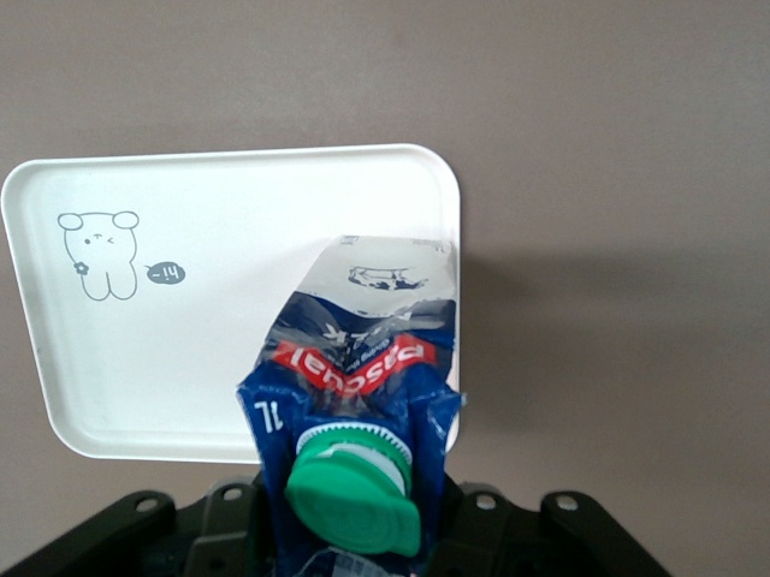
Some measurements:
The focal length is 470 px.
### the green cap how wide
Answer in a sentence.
It measures about 29 millimetres.

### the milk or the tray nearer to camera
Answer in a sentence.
Pretty sure it's the milk.

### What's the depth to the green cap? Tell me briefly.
Roughly 103 millimetres from the viewpoint.

